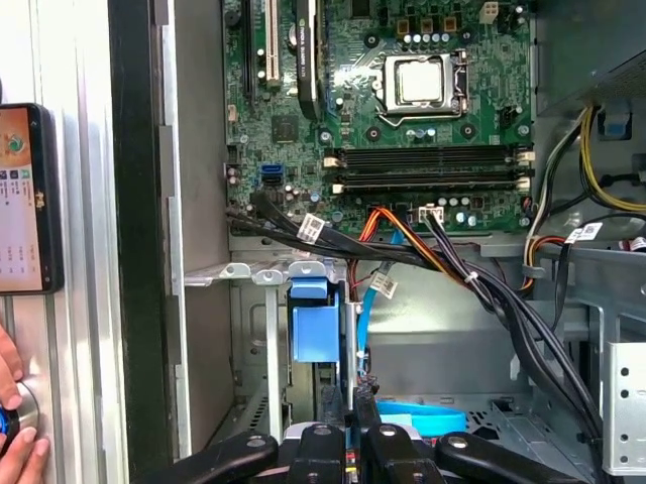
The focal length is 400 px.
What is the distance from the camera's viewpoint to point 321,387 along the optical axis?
194mm

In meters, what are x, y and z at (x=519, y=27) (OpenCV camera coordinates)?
(0.155, -0.173, 0.312)

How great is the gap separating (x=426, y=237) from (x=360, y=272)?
0.217ft

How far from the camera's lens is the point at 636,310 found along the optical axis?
0.20 metres

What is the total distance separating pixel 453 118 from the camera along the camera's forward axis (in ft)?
1.04

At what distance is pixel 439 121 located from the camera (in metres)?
0.32

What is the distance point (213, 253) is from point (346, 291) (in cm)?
12.5

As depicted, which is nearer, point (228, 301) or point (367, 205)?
point (367, 205)

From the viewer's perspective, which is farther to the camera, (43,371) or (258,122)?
(43,371)

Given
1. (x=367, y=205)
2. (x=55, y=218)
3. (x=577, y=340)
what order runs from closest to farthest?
(x=367, y=205) → (x=577, y=340) → (x=55, y=218)

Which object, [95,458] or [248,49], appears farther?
[95,458]

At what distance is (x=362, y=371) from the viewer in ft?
0.86

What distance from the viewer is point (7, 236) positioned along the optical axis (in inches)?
13.66

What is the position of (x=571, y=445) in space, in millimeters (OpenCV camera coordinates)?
(170, 136, 269)

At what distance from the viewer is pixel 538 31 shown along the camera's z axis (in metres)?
0.32

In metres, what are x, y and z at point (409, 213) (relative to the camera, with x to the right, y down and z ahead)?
(0.067, -0.026, 0.312)

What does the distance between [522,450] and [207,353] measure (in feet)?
0.73

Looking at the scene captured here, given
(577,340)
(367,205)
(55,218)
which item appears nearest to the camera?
(367,205)

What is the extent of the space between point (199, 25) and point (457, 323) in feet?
0.99

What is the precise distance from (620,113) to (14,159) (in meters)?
0.51

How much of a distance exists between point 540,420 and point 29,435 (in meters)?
0.44

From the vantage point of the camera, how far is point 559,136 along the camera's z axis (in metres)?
0.32

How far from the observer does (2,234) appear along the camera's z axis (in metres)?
0.35
